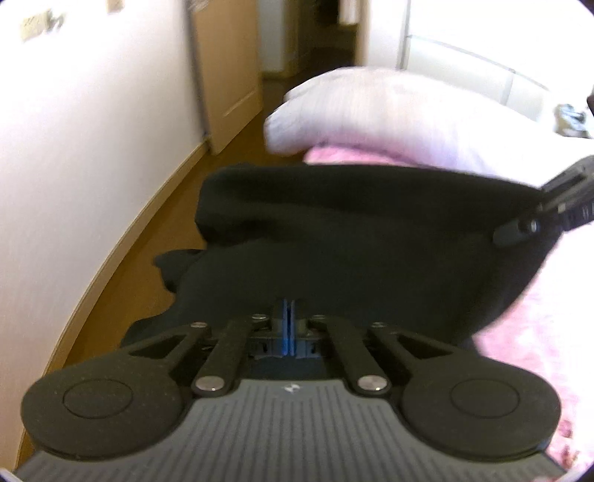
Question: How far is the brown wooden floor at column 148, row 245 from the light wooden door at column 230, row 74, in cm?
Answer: 100.3

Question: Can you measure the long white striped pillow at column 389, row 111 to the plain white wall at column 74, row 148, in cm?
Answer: 92.2

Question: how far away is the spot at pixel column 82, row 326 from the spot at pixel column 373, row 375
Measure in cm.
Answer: 113.0

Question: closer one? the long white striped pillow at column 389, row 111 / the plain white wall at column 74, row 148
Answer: long white striped pillow

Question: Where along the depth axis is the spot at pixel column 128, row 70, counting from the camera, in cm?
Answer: 74.8

